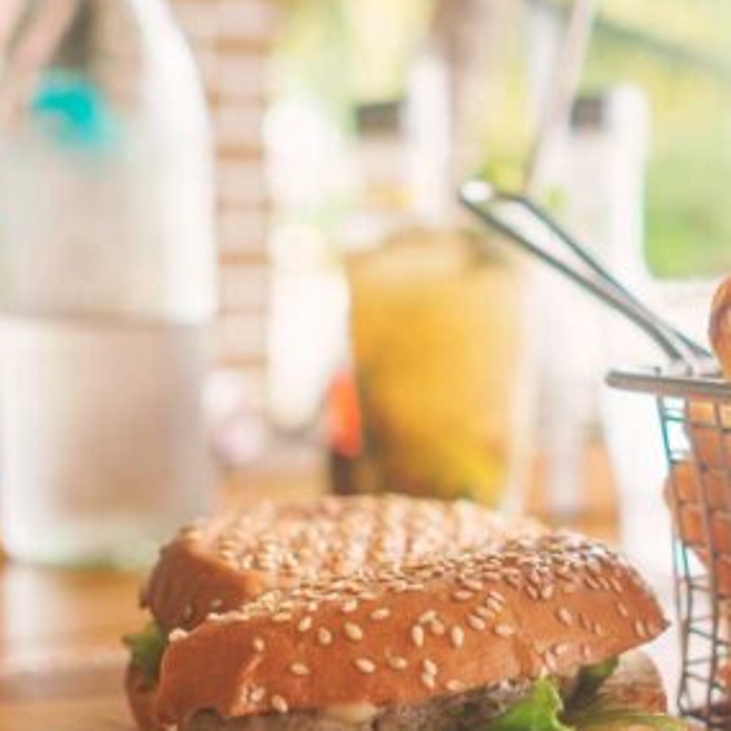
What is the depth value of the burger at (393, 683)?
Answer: Roughly 34.3 cm from the viewpoint.
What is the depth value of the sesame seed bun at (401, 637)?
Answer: Roughly 34.6 cm from the viewpoint.
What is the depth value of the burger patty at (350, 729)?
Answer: Roughly 35.0 cm from the viewpoint.
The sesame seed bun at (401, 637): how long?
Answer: 10.5 cm.
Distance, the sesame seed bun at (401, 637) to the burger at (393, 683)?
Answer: Close to 0.9 cm.
